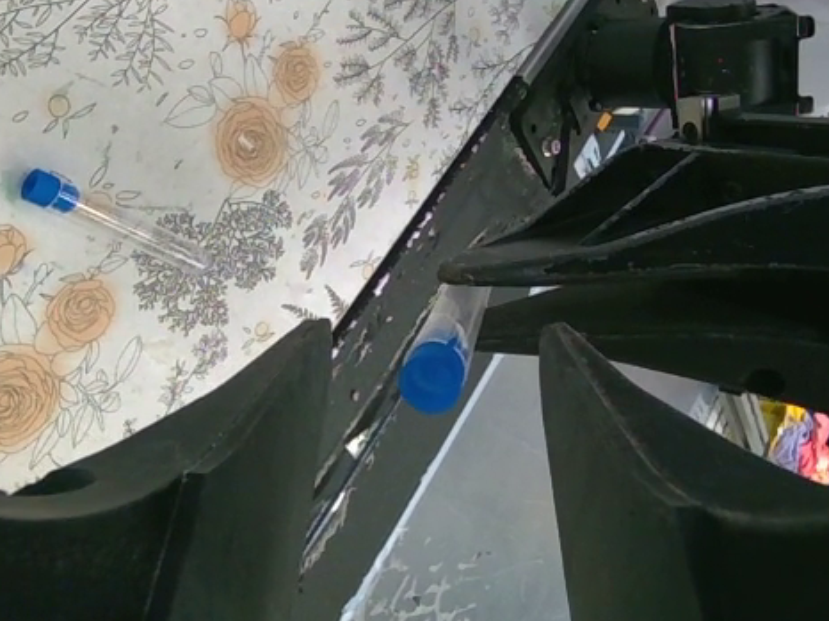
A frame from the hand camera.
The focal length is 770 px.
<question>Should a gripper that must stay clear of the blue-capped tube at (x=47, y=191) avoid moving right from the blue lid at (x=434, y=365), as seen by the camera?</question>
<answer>No</answer>
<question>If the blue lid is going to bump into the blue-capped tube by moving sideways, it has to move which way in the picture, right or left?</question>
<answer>Left</answer>
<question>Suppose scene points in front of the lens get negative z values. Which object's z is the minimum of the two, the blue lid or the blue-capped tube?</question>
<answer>The blue-capped tube</answer>
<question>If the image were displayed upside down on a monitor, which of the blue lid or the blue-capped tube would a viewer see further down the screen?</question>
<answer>The blue-capped tube</answer>
